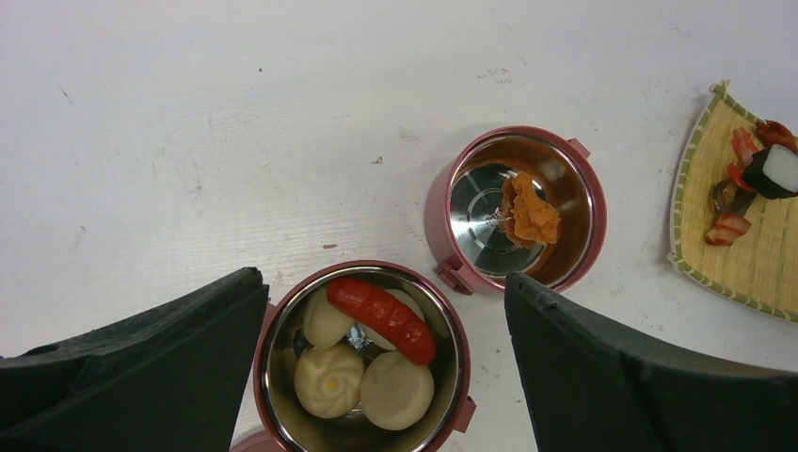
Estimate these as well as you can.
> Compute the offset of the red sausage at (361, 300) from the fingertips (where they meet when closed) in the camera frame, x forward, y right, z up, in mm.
(135, -19, -32)
